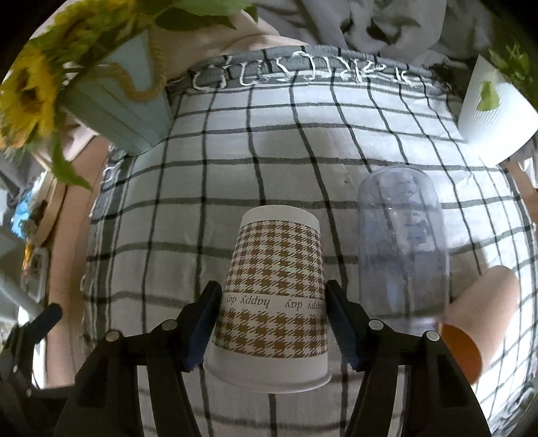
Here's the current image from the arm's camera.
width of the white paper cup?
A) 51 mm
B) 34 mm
A
